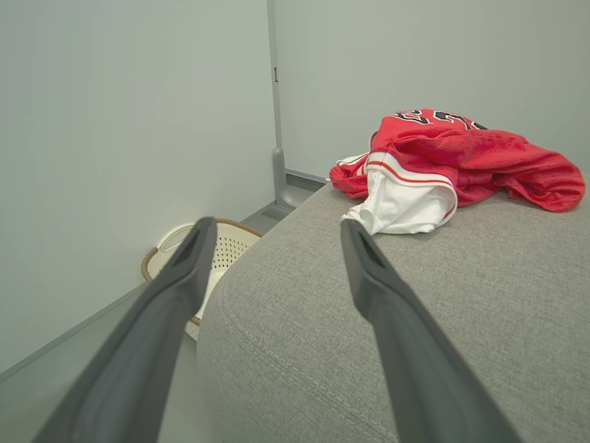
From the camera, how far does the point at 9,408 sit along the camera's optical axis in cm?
45.4

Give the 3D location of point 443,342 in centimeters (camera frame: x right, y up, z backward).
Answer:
(3.2, -2.6, -6.8)

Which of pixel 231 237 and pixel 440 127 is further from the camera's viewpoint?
pixel 231 237

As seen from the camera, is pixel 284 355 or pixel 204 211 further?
pixel 204 211

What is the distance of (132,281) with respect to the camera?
0.618 meters

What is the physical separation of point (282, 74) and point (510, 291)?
0.917m

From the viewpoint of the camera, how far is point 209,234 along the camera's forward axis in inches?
3.72

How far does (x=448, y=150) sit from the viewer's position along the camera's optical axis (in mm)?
317

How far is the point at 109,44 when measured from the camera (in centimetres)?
44.6

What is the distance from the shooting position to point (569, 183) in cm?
34.4

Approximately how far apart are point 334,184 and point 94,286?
0.500 meters

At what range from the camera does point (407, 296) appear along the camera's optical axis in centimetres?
7.8

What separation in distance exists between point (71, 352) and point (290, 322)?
531 millimetres

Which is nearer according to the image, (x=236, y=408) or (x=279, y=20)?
(x=236, y=408)

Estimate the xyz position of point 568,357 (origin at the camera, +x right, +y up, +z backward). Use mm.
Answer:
(189, -94, -217)

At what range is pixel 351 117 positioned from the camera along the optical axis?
3.015ft

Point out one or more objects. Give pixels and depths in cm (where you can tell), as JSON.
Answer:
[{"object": "basket", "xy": [221, 246]}, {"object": "jersey", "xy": [455, 163], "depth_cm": 33.0}]

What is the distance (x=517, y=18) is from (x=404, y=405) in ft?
2.772
